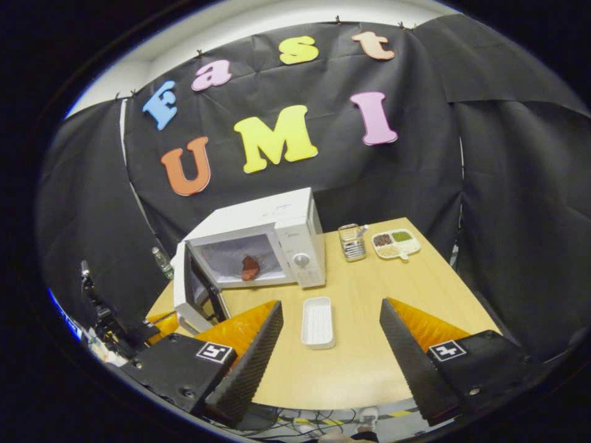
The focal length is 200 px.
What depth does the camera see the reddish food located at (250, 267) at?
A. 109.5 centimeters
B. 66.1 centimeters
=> B.
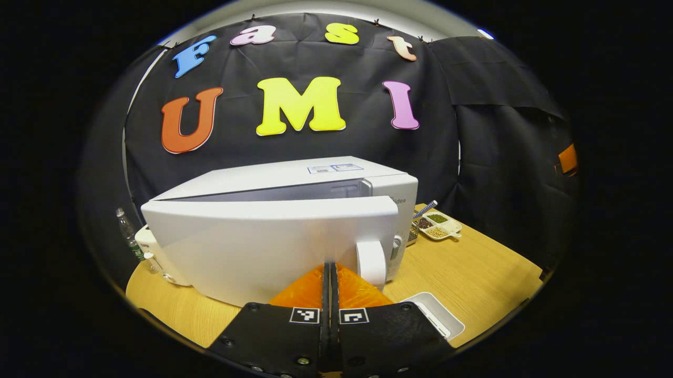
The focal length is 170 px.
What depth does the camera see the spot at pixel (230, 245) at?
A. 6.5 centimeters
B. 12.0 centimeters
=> B.
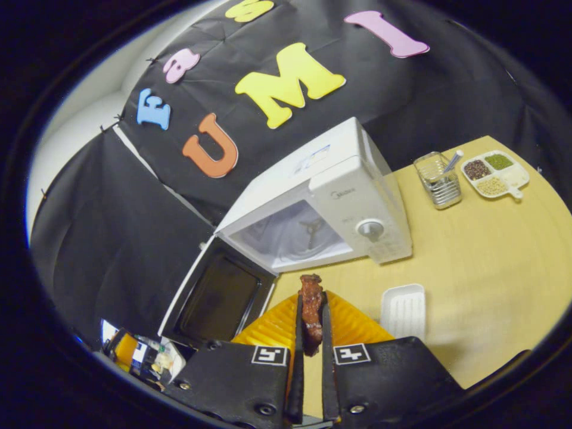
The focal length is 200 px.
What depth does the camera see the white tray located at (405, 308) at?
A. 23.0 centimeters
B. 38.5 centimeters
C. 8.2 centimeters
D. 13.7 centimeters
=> A.
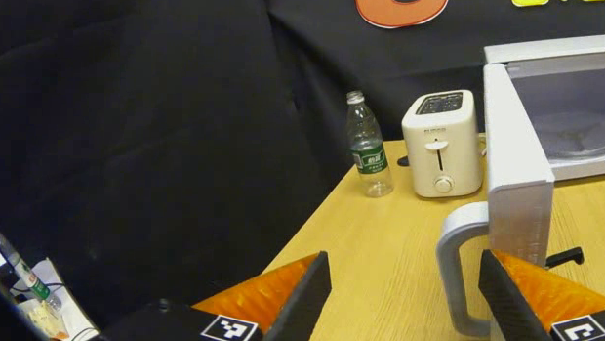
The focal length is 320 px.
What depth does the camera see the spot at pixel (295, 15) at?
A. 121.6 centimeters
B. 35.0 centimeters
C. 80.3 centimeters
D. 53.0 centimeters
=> C.
